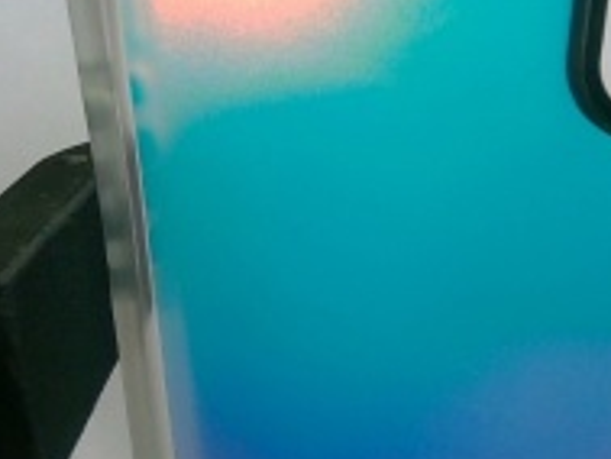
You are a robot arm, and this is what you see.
(1) What distance is the translucent phone case at pixel <438, 227> from the camera at, in centimetres? Format: JSON
Solution: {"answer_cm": 7.2}
(2) Who's farther from the camera here, pixel <14, 105> or pixel <257, 163>? Format: JSON
Solution: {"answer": "pixel <14, 105>"}
(3) Measure the straight-line distance from the translucent phone case at pixel <438, 227> to pixel <257, 105>. I need it in centimetres. Format: JSON
Solution: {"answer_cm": 2.2}
